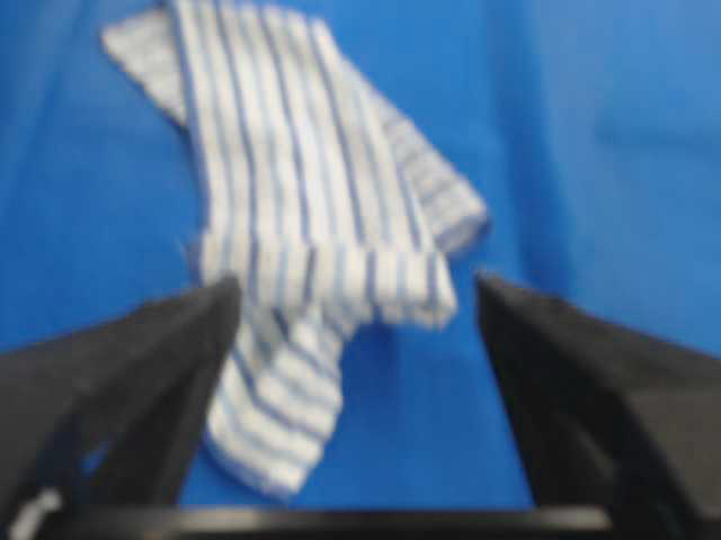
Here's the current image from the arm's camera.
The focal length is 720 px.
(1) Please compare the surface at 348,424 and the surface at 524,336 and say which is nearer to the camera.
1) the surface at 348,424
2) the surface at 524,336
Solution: 2
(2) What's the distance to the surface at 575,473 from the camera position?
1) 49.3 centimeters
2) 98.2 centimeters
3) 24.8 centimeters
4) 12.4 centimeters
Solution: 4
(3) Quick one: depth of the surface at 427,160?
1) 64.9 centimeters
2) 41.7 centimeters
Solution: 2
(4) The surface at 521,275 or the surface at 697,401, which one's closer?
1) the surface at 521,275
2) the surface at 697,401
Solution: 2
